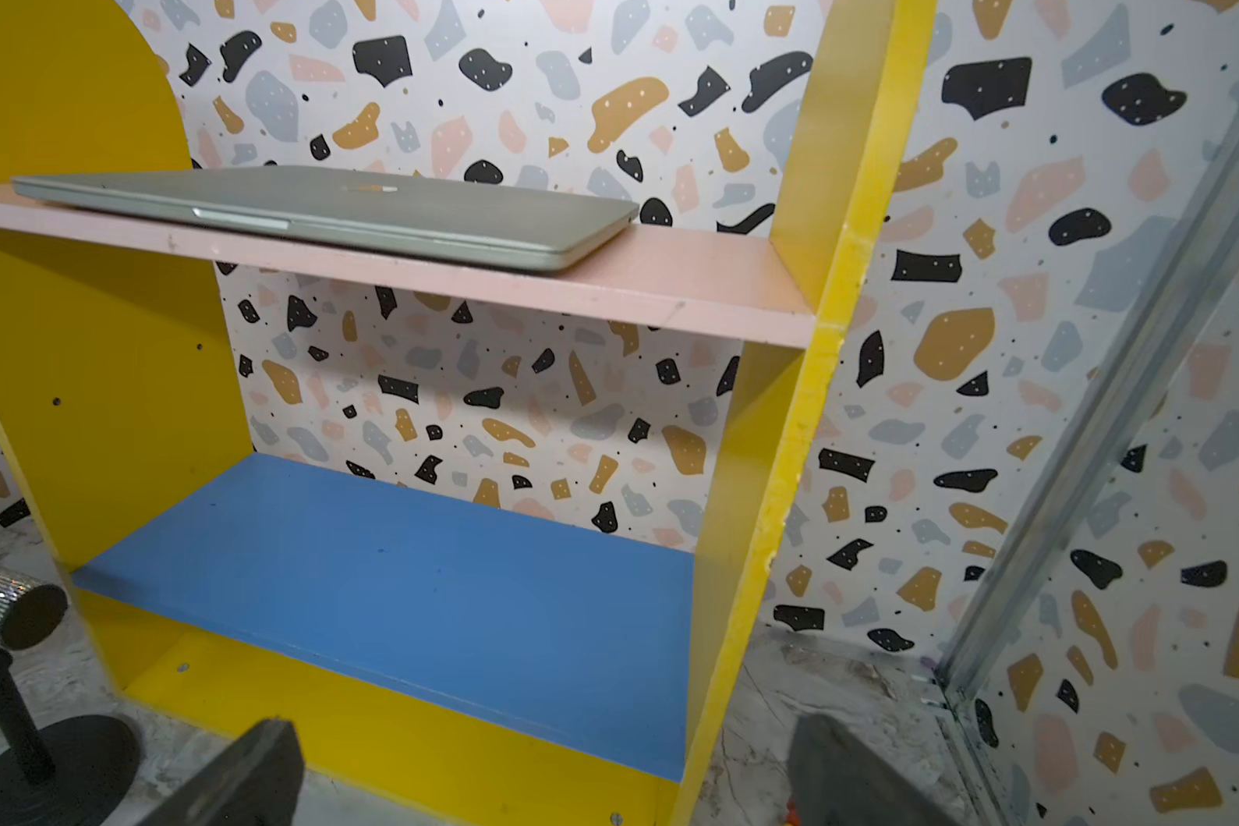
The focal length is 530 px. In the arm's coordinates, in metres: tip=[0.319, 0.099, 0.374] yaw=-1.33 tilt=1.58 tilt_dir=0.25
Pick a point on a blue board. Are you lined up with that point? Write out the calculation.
Blue board: at (524, 620)
Going straight down, the gripper lands: below the image
Offset right in the image ≈ -0.011 m
Offset up in the image ≈ 0.248 m
Image right, in the arm's axes = (cos(yaw), sin(yaw)) = (cos(-1.33), sin(-1.33)) = (0.238, -0.971)
Image up, in the arm's axes = (-sin(yaw), cos(yaw)) = (0.971, 0.238)
Move = offset right · image right + offset up · image up = -0.011 · (0.238, -0.971) + 0.248 · (0.971, 0.238) = (0.238, 0.070) m
Goal = tip + move = (0.319, 0.099) + (0.238, 0.070) = (0.557, 0.169) m
Length of the move = √(0.238² + 0.070²) = 0.248 m
Lined up (within 0.02 m)? 0.248 ≥ 0.02, so no
